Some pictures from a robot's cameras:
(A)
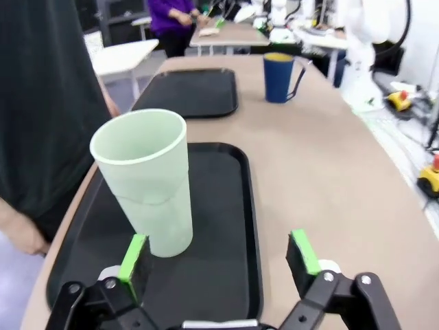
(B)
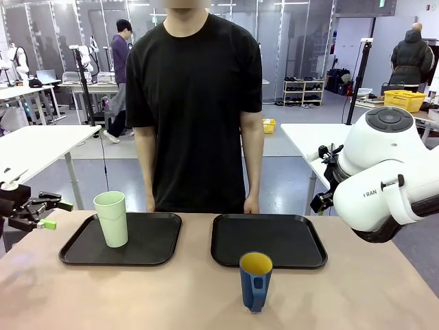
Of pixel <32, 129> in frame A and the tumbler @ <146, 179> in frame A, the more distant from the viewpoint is pixel <32, 129> in frame A.
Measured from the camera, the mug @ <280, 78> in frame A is 22 inches away.
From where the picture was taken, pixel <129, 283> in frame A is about 4 inches away.
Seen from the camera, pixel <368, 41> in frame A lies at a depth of 28 inches.
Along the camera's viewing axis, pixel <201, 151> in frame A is 18 inches out.
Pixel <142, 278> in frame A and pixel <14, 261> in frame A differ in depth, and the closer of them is pixel <142, 278> in frame A.
